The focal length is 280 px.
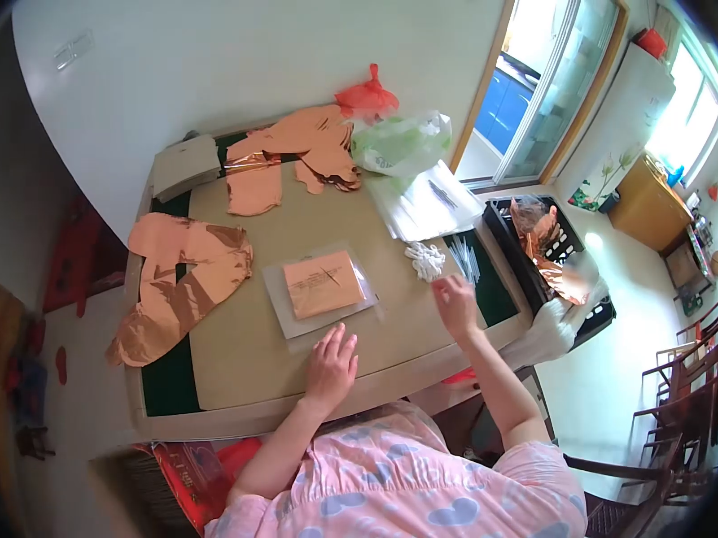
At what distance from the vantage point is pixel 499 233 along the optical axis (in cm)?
64.5

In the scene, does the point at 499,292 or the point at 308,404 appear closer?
the point at 308,404

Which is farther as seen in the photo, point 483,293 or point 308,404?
point 483,293

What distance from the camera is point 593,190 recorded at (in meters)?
1.82

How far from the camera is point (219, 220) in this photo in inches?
23.51

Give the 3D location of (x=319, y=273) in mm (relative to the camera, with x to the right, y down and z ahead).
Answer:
(-79, 10, 548)

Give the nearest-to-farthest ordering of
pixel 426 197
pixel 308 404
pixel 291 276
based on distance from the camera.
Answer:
1. pixel 308 404
2. pixel 291 276
3. pixel 426 197

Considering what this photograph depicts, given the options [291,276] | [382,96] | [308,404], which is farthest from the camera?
[382,96]

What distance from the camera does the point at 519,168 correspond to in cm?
194.3

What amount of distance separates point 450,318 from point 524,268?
11.53 inches

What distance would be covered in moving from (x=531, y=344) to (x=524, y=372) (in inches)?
14.32

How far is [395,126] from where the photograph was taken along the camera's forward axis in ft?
2.14

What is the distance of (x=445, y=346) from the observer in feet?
1.63

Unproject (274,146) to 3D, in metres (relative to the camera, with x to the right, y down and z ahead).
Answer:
(-0.253, -0.376, 0.755)

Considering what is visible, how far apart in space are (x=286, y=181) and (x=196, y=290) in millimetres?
362

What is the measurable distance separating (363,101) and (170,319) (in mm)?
928

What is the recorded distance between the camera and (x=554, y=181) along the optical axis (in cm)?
212.0

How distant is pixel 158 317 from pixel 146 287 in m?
0.10

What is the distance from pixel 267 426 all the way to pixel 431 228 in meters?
0.54

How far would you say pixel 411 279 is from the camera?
1.856 ft

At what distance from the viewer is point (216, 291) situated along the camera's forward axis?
0.51 m

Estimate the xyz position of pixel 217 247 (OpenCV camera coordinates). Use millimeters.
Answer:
(-311, -47, 551)

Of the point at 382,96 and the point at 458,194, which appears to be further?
the point at 382,96
